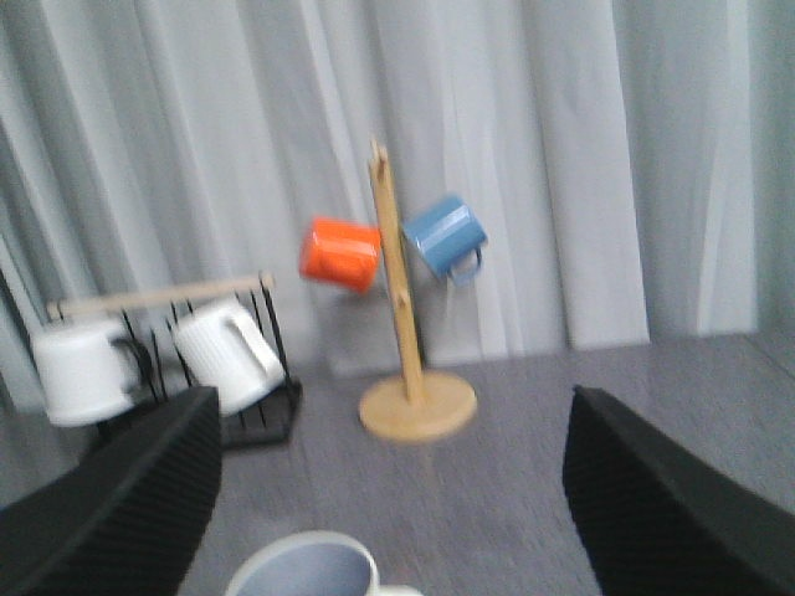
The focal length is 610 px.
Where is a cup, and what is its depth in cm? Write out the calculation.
Position in the image: (219, 340)
Opposite edges: (197, 308), (258, 399)
Size in the image = √((258 − 197)² + (399 − 308)²) = 110 px
True size ≈ 11.6 cm
Depth = focal length × true size ÷ size in the image = 610 × 11.6 ÷ 110 = 64.3 cm
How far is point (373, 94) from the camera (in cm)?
71.7
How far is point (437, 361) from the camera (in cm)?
79.7
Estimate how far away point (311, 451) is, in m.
0.654
